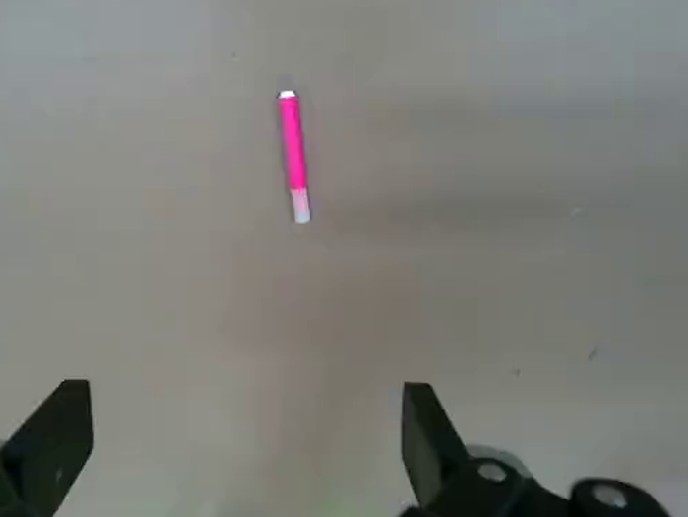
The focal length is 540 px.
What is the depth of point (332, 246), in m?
0.57
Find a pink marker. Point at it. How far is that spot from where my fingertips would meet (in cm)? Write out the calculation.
Where the fingertips would meet: at (250, 392), depth ≈ 15.6 cm
Pink marker: at (293, 139), depth ≈ 53.4 cm
Forward = object depth - fingertip depth = 53.4 - 15.6 = 37.8 cm
Right of the fingertips ≈ 2.3 cm
Down from the fingertips ≈ -12.6 cm
Total distance = √(forward² + right² + down²) = √(37.8² + 2.3² + (-12.6)²) = 39.9 cm
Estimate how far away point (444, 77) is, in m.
0.53
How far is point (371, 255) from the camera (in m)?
0.58
